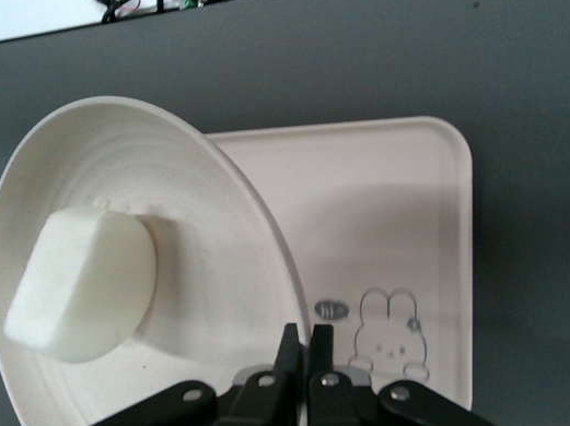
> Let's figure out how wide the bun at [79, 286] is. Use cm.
Just about 5.4 cm.
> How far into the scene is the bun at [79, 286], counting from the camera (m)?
It's about 0.172 m away.
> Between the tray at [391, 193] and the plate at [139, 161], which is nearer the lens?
The plate is in front.
